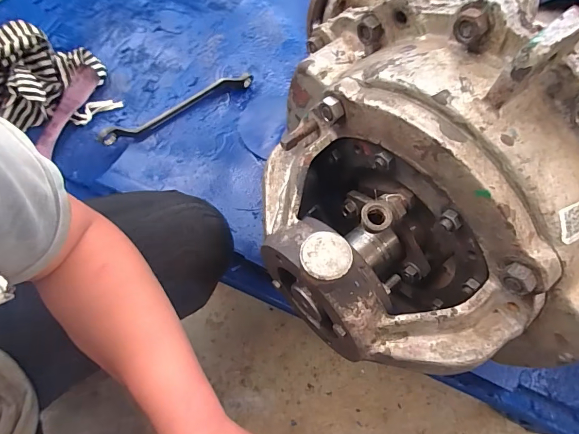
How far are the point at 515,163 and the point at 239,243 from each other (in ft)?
1.556

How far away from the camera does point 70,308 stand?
354mm

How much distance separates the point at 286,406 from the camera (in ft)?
2.531

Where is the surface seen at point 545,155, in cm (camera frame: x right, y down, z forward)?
(19.8, -4.8, 28.6)

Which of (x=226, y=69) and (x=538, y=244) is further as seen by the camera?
(x=226, y=69)

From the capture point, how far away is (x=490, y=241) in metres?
0.314

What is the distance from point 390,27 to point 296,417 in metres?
0.721

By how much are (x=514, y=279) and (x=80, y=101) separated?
83.1 cm

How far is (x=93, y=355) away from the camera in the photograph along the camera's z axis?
35.9 centimetres

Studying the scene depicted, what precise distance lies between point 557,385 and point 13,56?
1.130 metres

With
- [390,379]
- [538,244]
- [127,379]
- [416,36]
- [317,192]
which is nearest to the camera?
[538,244]

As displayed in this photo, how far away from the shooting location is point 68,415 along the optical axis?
29.73 inches

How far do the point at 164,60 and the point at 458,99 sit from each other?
0.736 m

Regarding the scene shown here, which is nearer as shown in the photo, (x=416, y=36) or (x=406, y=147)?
(x=406, y=147)

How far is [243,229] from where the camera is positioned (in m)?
0.690

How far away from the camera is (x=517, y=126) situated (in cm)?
28.9

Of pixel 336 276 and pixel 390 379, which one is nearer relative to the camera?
pixel 336 276

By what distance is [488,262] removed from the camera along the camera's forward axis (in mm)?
333

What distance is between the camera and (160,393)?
33.1cm

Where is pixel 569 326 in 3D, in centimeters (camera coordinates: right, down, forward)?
(25.6, 10.1, 33.0)

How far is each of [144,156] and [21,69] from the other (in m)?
0.287

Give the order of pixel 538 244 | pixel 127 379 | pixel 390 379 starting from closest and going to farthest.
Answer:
1. pixel 538 244
2. pixel 127 379
3. pixel 390 379

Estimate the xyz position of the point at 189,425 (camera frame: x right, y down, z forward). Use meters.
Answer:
(-0.086, 0.182, 0.323)
